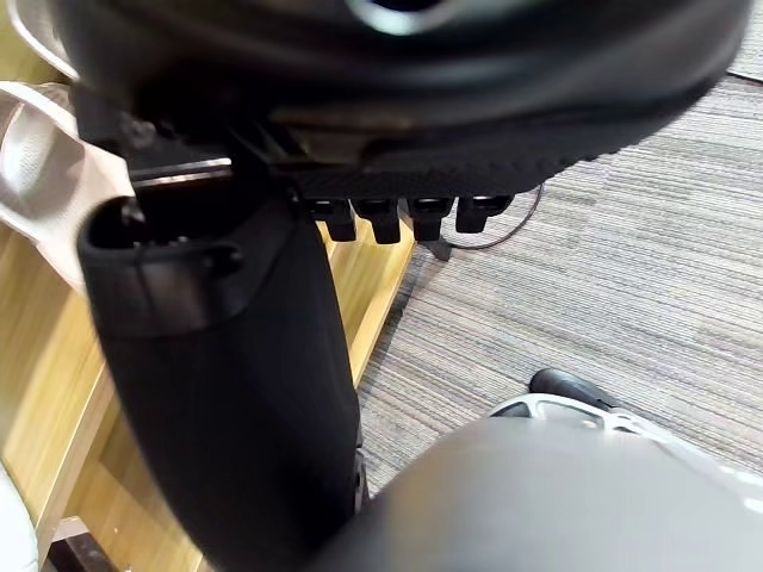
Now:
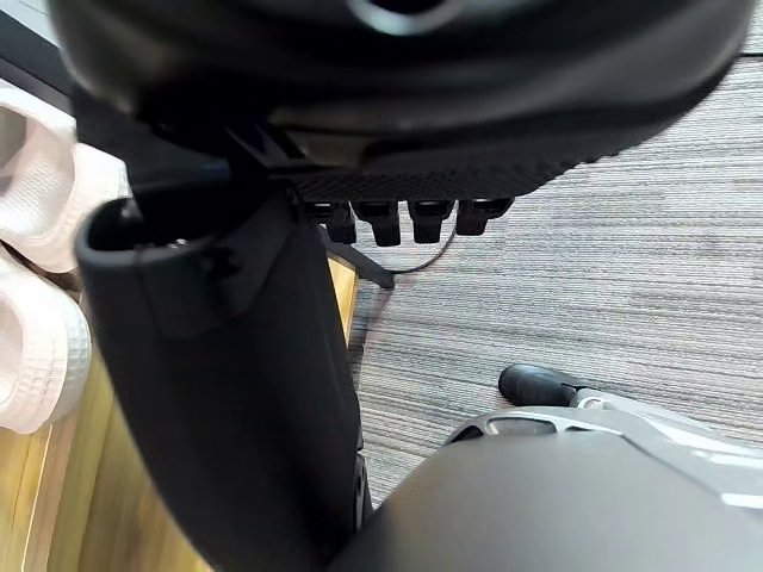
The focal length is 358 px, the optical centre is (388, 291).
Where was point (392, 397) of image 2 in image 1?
[419, 367]
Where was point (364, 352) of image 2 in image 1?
[402, 317]
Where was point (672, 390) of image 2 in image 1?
[710, 435]
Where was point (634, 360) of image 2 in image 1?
[679, 396]
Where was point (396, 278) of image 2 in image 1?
[453, 252]
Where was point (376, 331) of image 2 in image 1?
[418, 300]
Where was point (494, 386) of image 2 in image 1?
[524, 384]
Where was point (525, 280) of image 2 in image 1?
[588, 287]
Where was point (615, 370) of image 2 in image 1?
[656, 400]
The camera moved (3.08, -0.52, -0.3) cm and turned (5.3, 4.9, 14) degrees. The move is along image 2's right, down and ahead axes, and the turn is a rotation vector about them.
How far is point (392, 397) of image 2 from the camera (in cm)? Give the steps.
Match in image 1: (419, 367)
Lens distortion: small
Corrected for the turn = (419, 367) rotated by (-5.3, -4.9, -14) degrees = (411, 395)
Disparity in x = 411 - 392 = 19 px
Pixels from centre = 411 - 388 = 23 px
Depth = (focal length × move right - pixels from centre × move ahead) / disparity = (358 × 3.08 - 23 × (-0.3)) / 19 = (1102.64 - (-6.9)) / 19 = 1109.54 / 19 = 58.4 cm
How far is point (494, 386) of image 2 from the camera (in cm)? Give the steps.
Match in image 1: (524, 384)
Lens distortion: small
Corrected for the turn = (524, 384) rotated by (-5.3, -4.9, -14) degrees = (515, 384)
Disparity in x = 515 - 494 = 21 px
Pixels from centre = 515 - 388 = 127 px
Depth = (focal length × move right - pixels from centre × move ahead) / disparity = (358 × 3.08 - 127 × (-0.3)) / 21 = (1102.64 - (-38.1)) / 21 = 1140.74 / 21 = 54.3 cm
